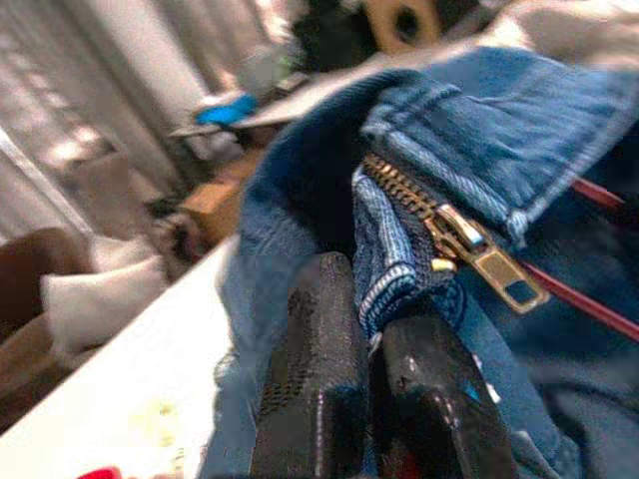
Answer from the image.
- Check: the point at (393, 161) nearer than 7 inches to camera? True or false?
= true
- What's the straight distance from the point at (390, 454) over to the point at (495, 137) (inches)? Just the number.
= 2.7
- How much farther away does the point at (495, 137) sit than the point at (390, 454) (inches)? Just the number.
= 1.0
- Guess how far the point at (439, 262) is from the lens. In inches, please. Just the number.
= 3.0
